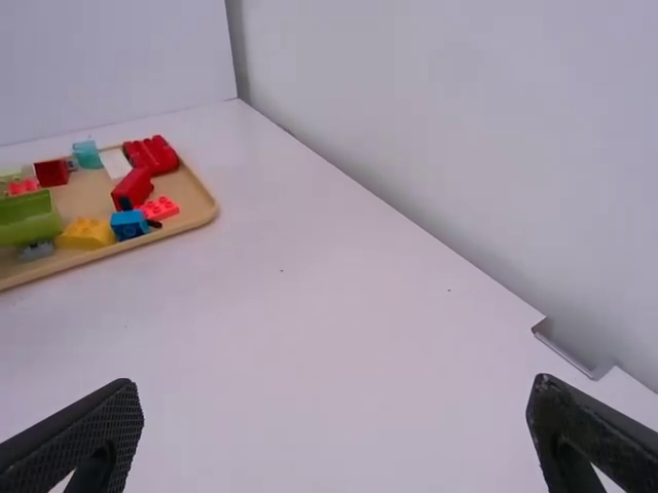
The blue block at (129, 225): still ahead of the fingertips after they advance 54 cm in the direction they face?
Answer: No.
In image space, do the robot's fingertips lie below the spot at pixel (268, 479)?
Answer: No.
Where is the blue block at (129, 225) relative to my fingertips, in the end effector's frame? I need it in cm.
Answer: 22.4 cm left, 9.4 cm down, 33.8 cm forward.
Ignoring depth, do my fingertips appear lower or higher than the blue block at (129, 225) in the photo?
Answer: Lower.
